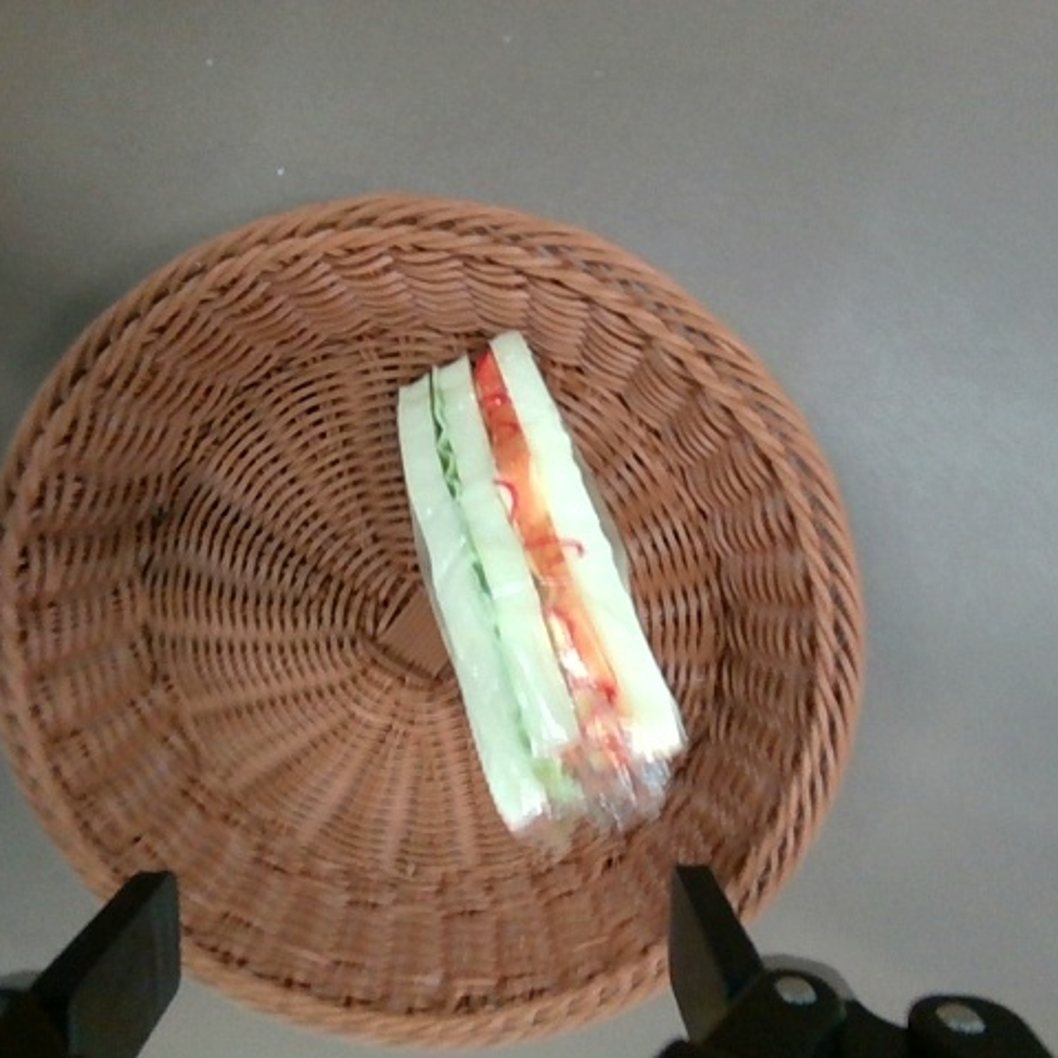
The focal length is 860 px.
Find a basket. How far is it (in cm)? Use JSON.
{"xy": [225, 706], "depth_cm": 32.6}
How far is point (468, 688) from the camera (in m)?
0.222
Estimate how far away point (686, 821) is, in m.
0.318
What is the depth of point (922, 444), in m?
0.315
